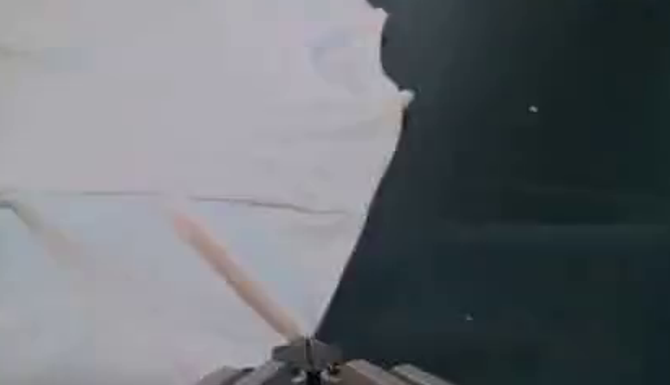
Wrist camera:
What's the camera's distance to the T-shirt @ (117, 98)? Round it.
Approx. 0.38 meters.

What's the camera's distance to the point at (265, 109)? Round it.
Approx. 0.39 meters.

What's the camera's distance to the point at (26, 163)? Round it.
Approx. 0.31 meters.

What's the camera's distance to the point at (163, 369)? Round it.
Approx. 0.21 meters.

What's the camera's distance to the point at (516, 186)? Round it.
Approx. 0.35 meters.

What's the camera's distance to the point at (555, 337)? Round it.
Approx. 0.25 meters.

